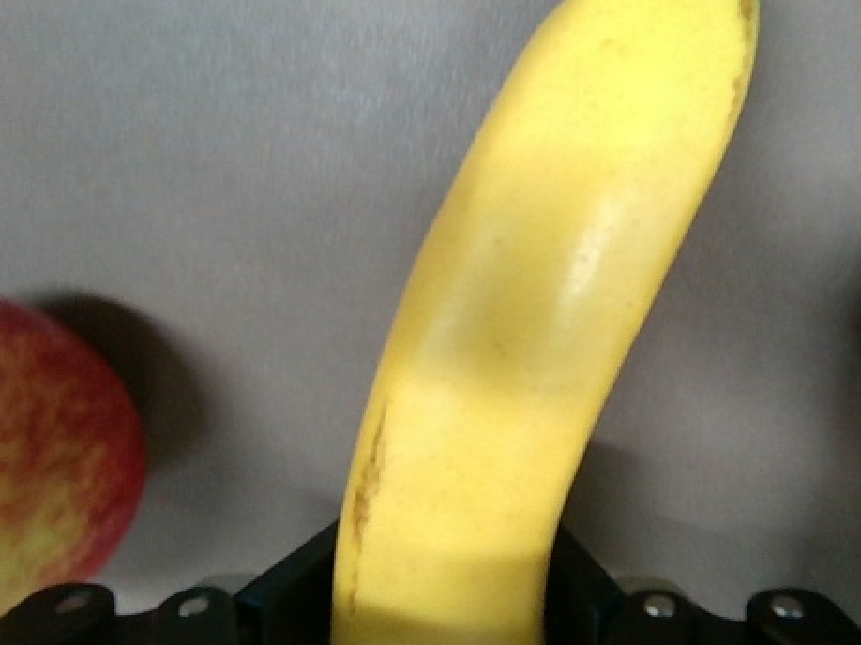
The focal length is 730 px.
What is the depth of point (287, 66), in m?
0.15
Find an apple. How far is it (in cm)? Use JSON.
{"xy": [15, 439], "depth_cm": 12.5}
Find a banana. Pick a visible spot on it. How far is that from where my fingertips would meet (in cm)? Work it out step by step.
Where the fingertips would meet: pixel (449, 562), depth ~ 16.4 cm
Banana: pixel (591, 162), depth ~ 10.3 cm
Ahead = object depth - fingertip depth = 10.3 - 16.4 = -6.1 cm
Right of the fingertips ~ 2.4 cm
Down from the fingertips ~ -8.0 cm
Distance = sqrt(ahead**2 + right**2 + down**2) = sqrt((-6.1)**2 + 2.4**2 + (-8.0)**2) = 10.3 cm
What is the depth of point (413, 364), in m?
0.11
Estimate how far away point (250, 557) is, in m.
0.18
